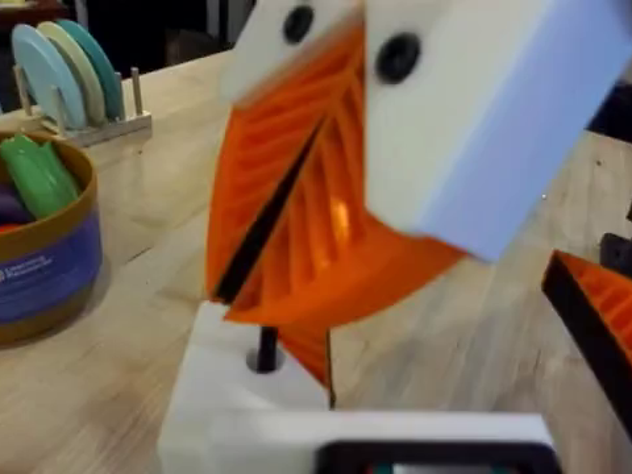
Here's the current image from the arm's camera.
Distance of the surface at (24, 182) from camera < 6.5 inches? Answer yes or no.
No.

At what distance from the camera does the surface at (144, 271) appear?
Somewhere near 16.0 inches.

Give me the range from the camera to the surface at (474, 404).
13.5 inches, roughly.

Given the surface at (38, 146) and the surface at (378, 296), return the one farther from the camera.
My answer is the surface at (38, 146).

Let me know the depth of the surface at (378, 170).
I'd say 4.0 inches.

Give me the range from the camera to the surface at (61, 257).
Its depth is about 12.1 inches.

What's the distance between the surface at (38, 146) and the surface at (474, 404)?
I get 14.6 inches.

